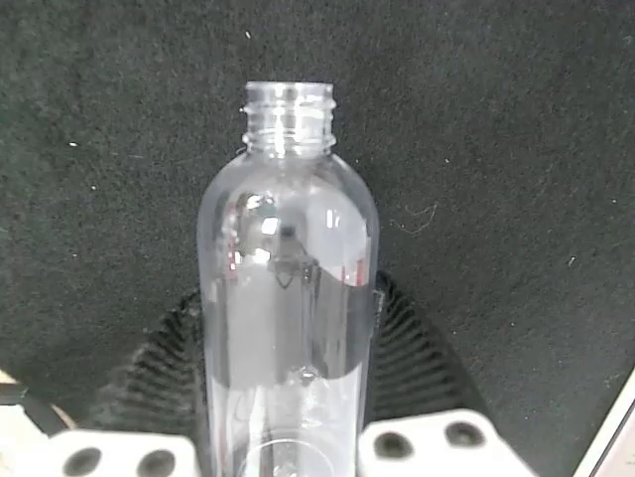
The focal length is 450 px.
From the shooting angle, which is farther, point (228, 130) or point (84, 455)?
point (228, 130)

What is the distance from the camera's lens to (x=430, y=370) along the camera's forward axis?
9.5 centimetres

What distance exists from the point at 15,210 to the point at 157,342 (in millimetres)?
79

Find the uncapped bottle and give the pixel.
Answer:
[287,200]

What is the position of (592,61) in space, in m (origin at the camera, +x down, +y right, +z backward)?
(-0.057, 0.093, -0.148)

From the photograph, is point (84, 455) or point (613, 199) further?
point (613, 199)

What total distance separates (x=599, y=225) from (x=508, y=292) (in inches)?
1.65

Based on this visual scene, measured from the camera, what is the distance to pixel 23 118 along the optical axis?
0.439 feet

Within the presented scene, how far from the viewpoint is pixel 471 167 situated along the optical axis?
0.156 m

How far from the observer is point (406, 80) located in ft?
0.470

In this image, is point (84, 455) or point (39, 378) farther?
point (39, 378)

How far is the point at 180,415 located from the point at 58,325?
0.096 metres

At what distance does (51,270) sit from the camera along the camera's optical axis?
0.499 ft

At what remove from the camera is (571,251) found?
0.570 feet

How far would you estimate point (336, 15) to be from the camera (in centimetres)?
13.4

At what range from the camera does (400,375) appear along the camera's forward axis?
0.095 m

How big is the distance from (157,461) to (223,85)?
103mm

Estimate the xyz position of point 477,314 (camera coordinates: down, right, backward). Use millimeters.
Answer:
(32, 66, -179)
